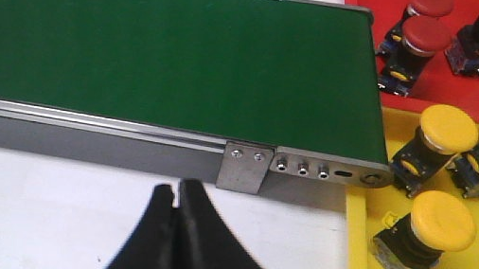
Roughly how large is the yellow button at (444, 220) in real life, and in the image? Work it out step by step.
Physical size ≈ 3.6 cm
Edge pixels: (411, 220), (472, 220)
Size in pixels = 472 − 411 = 61 px
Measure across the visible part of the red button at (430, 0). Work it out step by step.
Physical size ≈ 3.5 cm
Edge pixels: (410, 0), (452, 0)
Size in pixels = 452 − 410 = 42 px
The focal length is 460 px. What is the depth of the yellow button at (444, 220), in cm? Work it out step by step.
Distance from the camera = focal length × physical size / size in pixels = 460 × 3.6 / 61 = 27.1 cm
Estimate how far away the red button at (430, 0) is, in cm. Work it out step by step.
Distance from the camera = focal length × physical size / size in pixels = 460 × 3.5 / 42 = 38.3 cm
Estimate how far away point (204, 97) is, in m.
0.337
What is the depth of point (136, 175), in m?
0.374
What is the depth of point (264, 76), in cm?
35.2
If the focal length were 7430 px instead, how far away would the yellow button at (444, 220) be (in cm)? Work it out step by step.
Distance from the camera = focal length × physical size / size in pixels = 7430 × 3.6 / 61 = 438.5 cm
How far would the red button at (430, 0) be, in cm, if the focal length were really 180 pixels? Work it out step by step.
Distance from the camera = focal length × physical size / size in pixels = 180 × 3.5 / 42 = 15.0 cm
